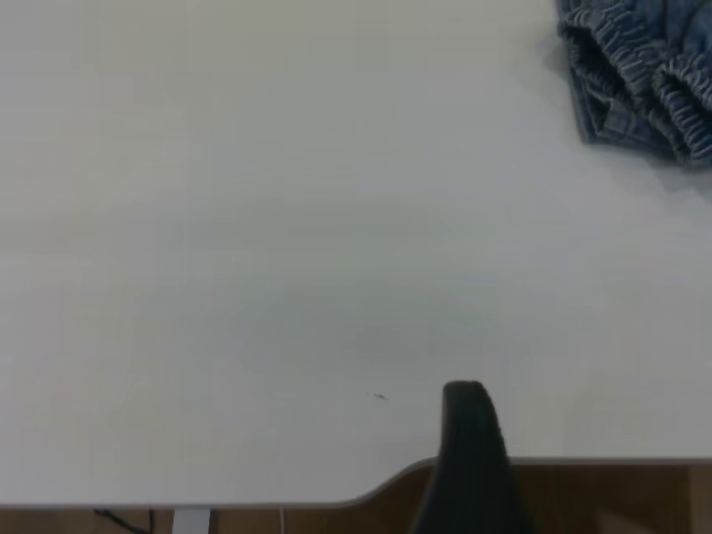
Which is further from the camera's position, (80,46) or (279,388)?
(80,46)

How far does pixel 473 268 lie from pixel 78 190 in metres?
0.277

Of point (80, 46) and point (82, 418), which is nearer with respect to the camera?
point (82, 418)

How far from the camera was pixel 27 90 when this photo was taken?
20.53 inches

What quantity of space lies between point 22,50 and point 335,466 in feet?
1.350

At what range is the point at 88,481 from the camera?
0.382 m

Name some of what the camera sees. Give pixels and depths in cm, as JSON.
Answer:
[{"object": "pants", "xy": [645, 79], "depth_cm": 49.2}]

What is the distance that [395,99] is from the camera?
0.517m

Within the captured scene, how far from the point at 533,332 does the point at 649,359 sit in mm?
70

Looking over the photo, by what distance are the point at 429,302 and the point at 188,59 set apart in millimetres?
277

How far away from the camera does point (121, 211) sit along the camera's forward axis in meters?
0.468

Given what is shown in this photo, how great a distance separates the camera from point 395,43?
0.546 metres

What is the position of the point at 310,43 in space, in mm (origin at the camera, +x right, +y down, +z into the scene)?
(-42, -183, 545)

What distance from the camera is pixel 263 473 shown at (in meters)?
0.385

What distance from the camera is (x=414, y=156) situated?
492 mm

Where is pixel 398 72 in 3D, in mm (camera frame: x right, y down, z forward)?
(28, -156, 531)

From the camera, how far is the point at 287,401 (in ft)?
1.327
